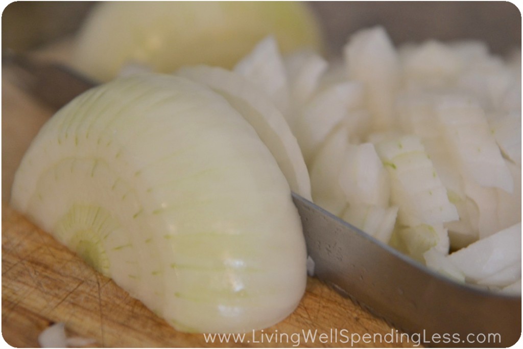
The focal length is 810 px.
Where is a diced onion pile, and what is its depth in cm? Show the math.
Location: (410, 146)
Edge pixels: (266, 39), (519, 238)
Apparent size = √((519 − 266)² + (238 − 39)²) = 322 px
True size ≈ 9.2 cm
Depth = focal length × true size / apparent size = 810 × 9.2 / 322 = 23.1 cm
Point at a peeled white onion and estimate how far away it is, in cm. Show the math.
Location: (170, 201)
Edge pixels: (53, 117), (300, 298)
Apparent size = √((300 − 53)² + (298 − 117)²) = 306 px
True size ≈ 7.8 cm
Depth = focal length × true size / apparent size = 810 × 7.8 / 306 = 20.6 cm
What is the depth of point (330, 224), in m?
0.211
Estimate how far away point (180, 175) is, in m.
0.203
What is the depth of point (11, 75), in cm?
30.0
